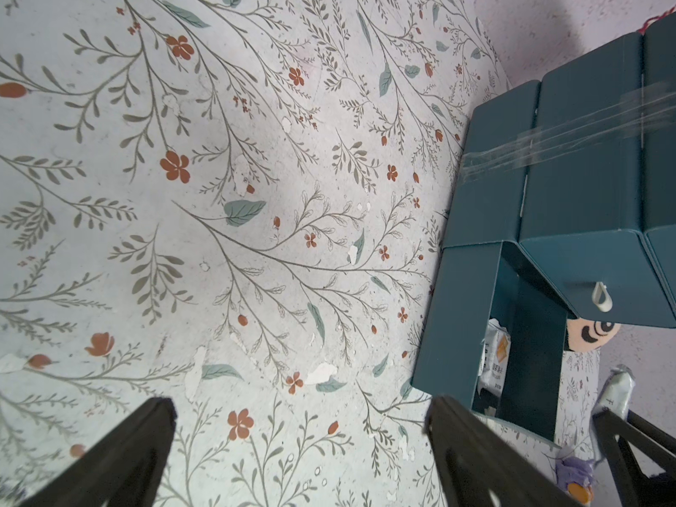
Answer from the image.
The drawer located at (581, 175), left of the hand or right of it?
Right.
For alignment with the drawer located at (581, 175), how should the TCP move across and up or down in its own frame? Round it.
Move 0.23 m to the right and 0.03 m up.
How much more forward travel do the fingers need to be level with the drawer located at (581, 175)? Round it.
Around 0.18 m to go.
